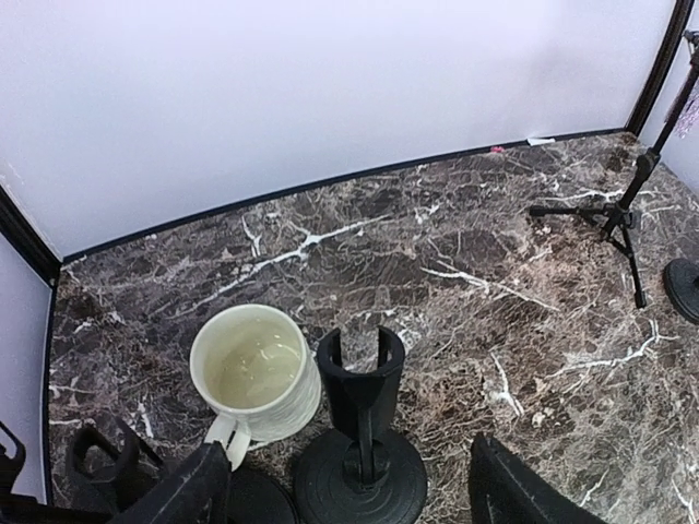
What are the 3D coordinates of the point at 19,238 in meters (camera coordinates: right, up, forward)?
(-0.437, 0.034, 0.378)

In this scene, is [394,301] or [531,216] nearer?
[394,301]

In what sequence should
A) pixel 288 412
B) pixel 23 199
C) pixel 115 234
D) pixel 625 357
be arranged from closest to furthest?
pixel 288 412 < pixel 625 357 < pixel 23 199 < pixel 115 234

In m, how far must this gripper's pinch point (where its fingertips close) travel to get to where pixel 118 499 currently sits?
0.12

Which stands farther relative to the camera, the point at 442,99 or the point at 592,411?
the point at 442,99

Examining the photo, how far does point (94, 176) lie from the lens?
0.40 meters

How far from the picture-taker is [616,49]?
18.95 inches

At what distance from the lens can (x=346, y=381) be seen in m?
0.15

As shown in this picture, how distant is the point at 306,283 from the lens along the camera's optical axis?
40.7 centimetres

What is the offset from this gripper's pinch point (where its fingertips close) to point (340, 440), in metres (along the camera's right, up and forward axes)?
(-0.003, -0.095, 0.200)

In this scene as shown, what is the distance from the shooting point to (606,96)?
569 millimetres

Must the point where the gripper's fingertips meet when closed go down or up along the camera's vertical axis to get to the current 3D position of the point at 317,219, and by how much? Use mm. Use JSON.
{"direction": "up", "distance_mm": 108}

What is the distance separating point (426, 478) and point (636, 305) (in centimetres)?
34.4

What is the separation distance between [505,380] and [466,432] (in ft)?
0.22

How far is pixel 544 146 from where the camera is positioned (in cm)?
56.6

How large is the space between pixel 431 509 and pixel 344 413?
0.19 meters

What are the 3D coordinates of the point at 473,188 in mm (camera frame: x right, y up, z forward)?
(186, 105, 495)

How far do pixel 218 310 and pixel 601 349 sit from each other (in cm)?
42.8

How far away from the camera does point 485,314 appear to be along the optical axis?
376 mm

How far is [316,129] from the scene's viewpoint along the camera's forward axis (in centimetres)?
46.7

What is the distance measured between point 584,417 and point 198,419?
0.38 metres

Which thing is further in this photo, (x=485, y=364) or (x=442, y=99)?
(x=442, y=99)

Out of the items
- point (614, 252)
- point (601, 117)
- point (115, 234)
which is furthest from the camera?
point (601, 117)

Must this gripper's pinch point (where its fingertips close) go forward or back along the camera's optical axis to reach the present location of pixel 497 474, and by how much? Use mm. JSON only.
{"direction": "back", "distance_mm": 18}

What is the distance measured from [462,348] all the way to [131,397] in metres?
0.34

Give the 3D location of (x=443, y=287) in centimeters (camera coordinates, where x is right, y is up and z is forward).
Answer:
(11.3, -2.7, 39.9)

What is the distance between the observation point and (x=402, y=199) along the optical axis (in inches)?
18.99
